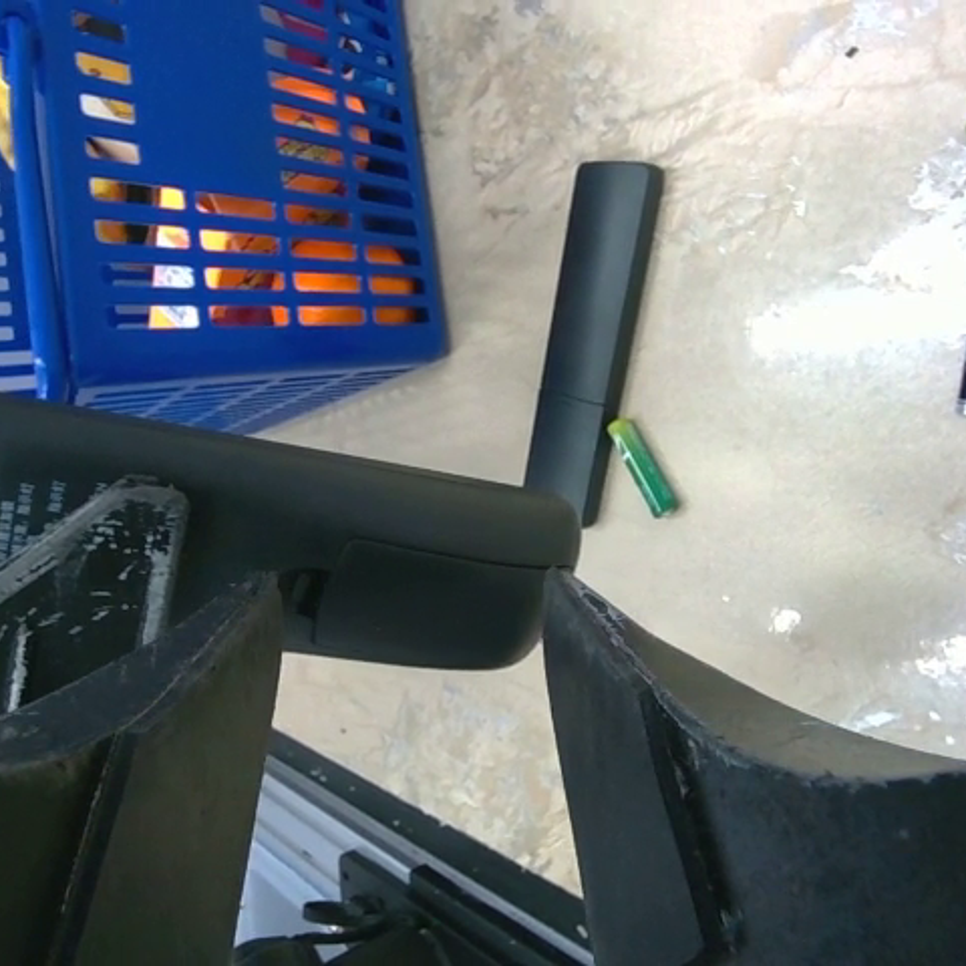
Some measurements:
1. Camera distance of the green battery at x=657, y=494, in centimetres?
31.1 centimetres
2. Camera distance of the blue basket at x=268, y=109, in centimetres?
34.7 centimetres
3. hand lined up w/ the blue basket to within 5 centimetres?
nope
